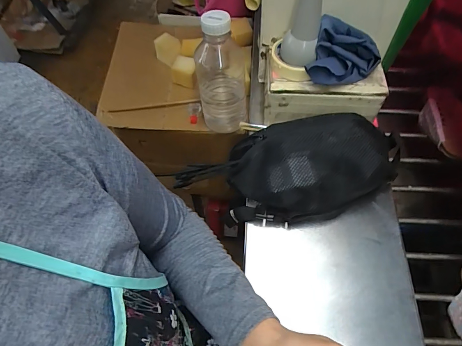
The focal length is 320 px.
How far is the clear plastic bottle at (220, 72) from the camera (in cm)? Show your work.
Endpoints: (214, 10), (226, 133)
True size ≈ 23.6 cm
Size in the image = √((226 - 214)² + (133 - 10)²) = 124 px
Depth = focal length × true size / size in the image = 320 × 23.6 / 124 = 60.9 cm
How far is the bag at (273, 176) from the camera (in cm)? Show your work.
Endpoints: (173, 187), (399, 142)
True size ≈ 34.4 cm
Size in the image = √((399 - 173)² + (187 - 142)²) = 230 px
Depth = focal length × true size / size in the image = 320 × 34.4 / 230 = 47.9 cm
